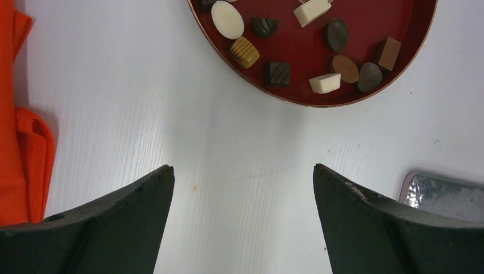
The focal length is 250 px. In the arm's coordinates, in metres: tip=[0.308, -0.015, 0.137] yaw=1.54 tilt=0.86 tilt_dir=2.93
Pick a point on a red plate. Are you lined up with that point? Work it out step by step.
Red plate: pixel (377, 19)
Where the gripper would land if lowered vertically: (220, 149)
Error right in the picture ≈ 0.195 m
Error up in the picture ≈ 0.156 m
Picture right, in the arm's axes = (cos(yaw), sin(yaw)) = (cos(1.54), sin(1.54)) = (0.031, 1.000)
Picture up, in the arm's axes = (-sin(yaw), cos(yaw)) = (-1.000, 0.031)
Move = error right × picture right + error up × picture up = 0.195 × (0.031, 1.000) + 0.156 × (-1.000, 0.031) = (-0.150, 0.200) m
Goal = tip + move = (0.308, -0.015) + (-0.150, 0.200) = (0.158, 0.185) m
Distance to move = √((-0.150)² + 0.200²) = 0.250 m
Lined up (within 0.02 m)? 0.250 ≥ 0.02, so no
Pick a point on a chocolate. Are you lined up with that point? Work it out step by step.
Chocolate: pixel (276, 69)
Where the gripper would land if lowered vertically: (220, 149)
Error right in the picture ≈ 0.059 m
Error up in the picture ≈ 0.086 m
Picture right, in the arm's axes = (cos(yaw), sin(yaw)) = (cos(1.54), sin(1.54)) = (0.031, 1.000)
Picture up, in the arm's axes = (-sin(yaw), cos(yaw)) = (-1.000, 0.031)
Move = error right × picture right + error up × picture up = 0.059 × (0.031, 1.000) + 0.086 × (-1.000, 0.031) = (-0.084, 0.062) m
Goal = tip + move = (0.308, -0.015) + (-0.084, 0.062) = (0.224, 0.047) m
Distance to move = √((-0.084)² + 0.062²) = 0.104 m
Lined up (within 0.02 m)? 0.104 ≥ 0.02, so no
